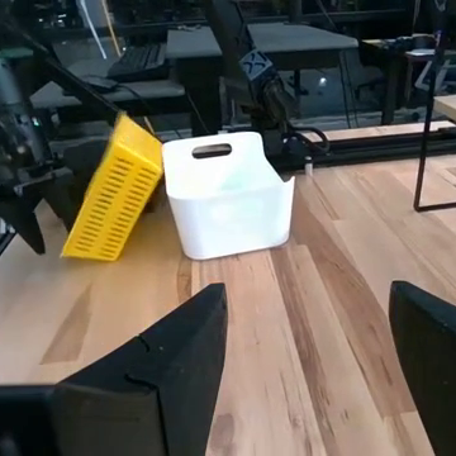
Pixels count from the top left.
Query: Based on this photo, does the end effector appear left of the yellow basket @ (127, 177)?
A. Yes
B. No
Result: B
Query: Quick one: is the gripper right or left of the white basket @ (231, 196) in the frame?
A. left
B. right
Result: B
Query: Can you tell me whether moving the gripper 0.5 m forward would bring its fingertips beyond the yellow basket @ (127, 177)?
A. Yes
B. No
Result: A
